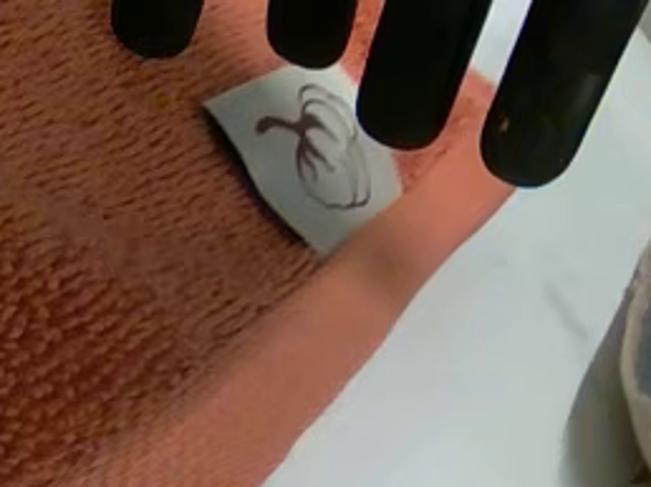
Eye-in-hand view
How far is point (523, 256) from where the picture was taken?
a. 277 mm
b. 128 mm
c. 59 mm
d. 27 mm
a. 277 mm
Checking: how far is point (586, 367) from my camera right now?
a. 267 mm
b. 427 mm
a. 267 mm
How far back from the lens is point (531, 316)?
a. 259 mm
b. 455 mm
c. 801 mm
a. 259 mm
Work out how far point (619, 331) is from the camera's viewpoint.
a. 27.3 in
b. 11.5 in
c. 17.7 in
b. 11.5 in
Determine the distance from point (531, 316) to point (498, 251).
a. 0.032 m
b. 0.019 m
b. 0.019 m
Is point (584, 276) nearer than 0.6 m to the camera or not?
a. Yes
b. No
a. Yes
